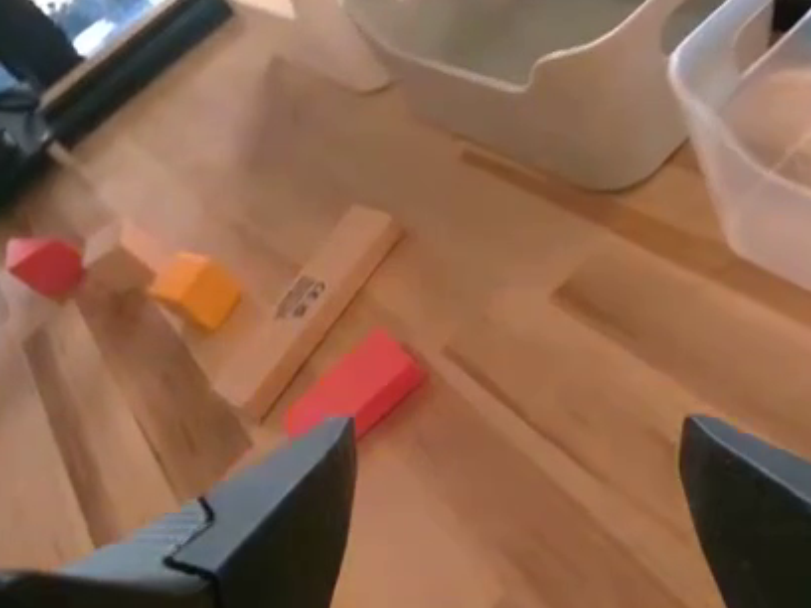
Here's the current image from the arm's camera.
If this photo were rotated 180 degrees, which side would the orange block at column 197, row 289 be on, right or left?
right
Would you agree or disagree that, from the camera's view, the orange block at column 197, row 289 is not on the gripper's right?
agree
